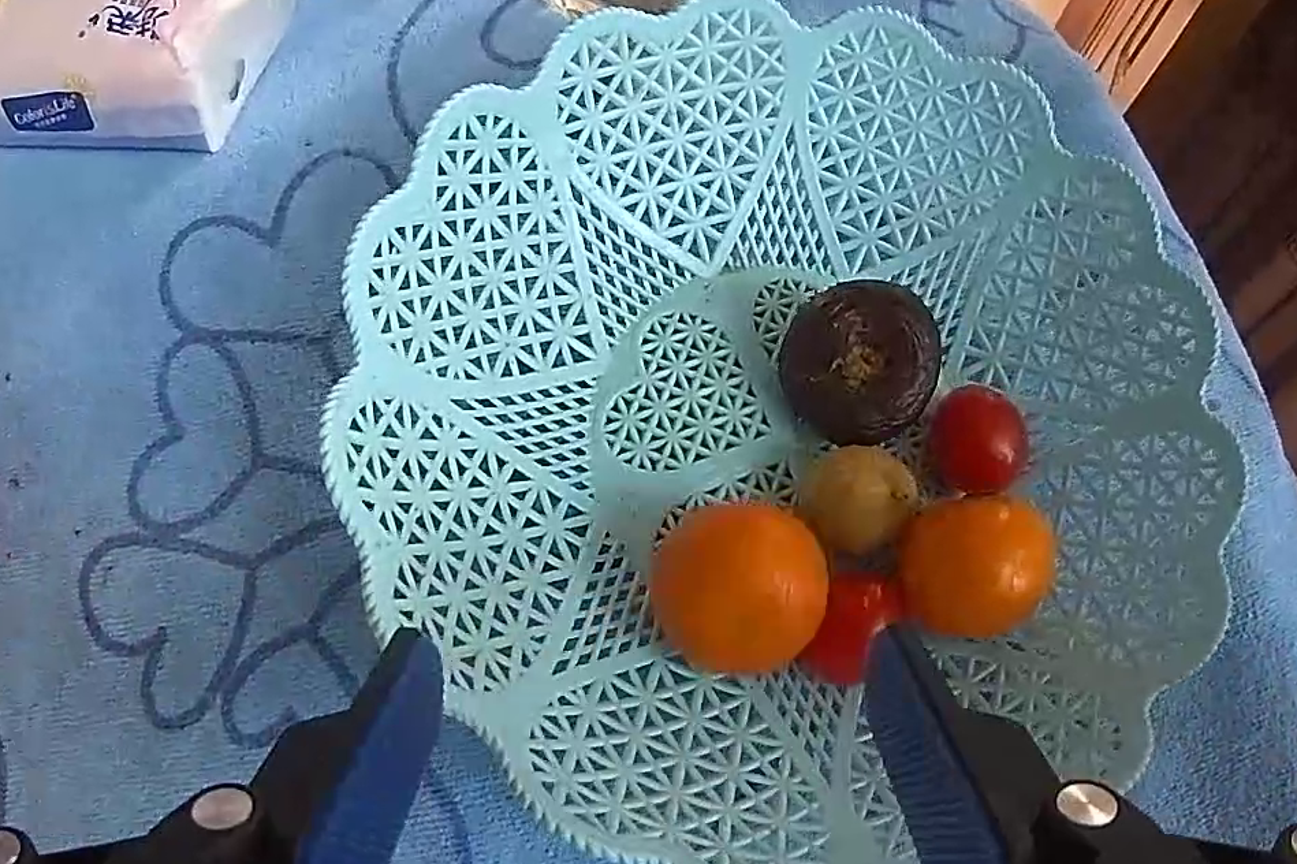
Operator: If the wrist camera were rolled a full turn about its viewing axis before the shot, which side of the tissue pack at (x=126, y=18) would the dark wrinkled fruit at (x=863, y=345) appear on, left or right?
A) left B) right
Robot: B
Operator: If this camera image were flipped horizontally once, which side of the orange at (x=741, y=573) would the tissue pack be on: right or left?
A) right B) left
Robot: A
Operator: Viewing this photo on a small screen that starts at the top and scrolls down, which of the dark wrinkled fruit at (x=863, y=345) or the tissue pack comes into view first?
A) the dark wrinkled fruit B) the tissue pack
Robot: B
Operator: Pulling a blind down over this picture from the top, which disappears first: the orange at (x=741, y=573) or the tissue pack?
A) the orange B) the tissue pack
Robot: B
